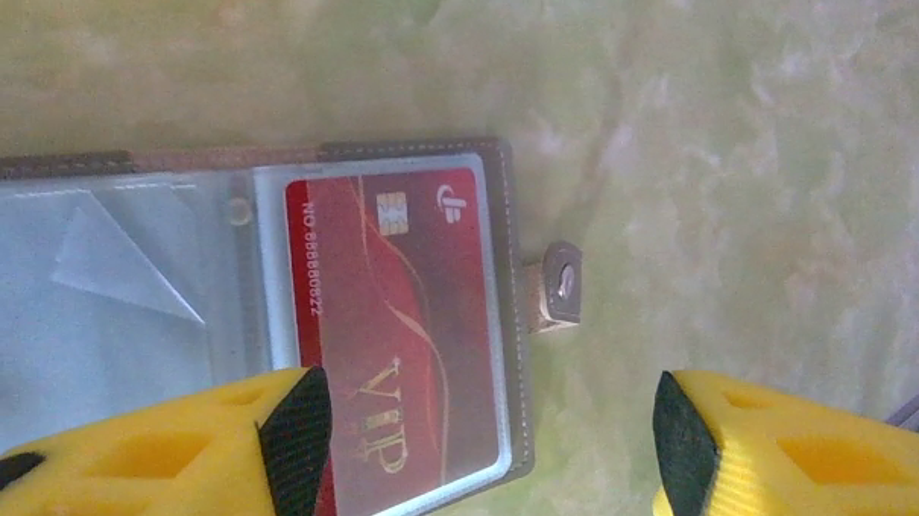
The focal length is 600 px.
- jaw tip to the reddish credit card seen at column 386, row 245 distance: 2.7 inches
